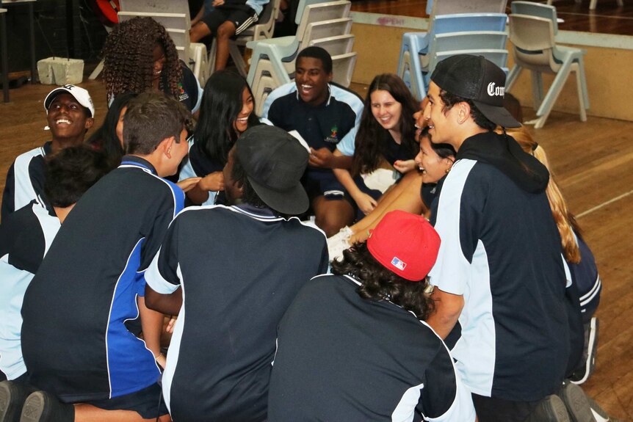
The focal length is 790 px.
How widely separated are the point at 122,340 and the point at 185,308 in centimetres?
37

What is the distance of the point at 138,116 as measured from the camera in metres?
2.47

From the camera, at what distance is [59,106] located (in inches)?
130

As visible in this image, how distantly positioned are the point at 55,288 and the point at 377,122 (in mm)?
2061

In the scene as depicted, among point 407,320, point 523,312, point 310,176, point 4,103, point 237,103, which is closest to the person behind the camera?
point 407,320

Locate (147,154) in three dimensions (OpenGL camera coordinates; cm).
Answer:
(-52, 17, -244)

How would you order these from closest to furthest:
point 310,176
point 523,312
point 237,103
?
1. point 523,312
2. point 237,103
3. point 310,176

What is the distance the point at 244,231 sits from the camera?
1.99m

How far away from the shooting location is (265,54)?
590 centimetres

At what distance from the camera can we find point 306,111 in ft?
13.9

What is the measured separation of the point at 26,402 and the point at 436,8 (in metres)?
4.67

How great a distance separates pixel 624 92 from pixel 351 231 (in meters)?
4.40

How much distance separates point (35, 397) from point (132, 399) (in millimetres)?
283

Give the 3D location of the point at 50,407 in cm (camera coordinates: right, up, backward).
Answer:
(-73, -54, -217)

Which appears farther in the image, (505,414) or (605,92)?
(605,92)

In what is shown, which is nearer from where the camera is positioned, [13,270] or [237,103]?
[13,270]

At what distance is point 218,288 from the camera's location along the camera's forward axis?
1953 millimetres

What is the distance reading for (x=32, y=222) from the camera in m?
2.42

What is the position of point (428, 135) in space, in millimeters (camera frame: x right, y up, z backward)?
(420, 283, -2975)

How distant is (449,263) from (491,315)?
0.20 m

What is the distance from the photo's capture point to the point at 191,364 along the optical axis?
1999 mm

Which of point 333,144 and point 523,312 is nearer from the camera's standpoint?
point 523,312

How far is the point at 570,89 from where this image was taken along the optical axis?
725 cm
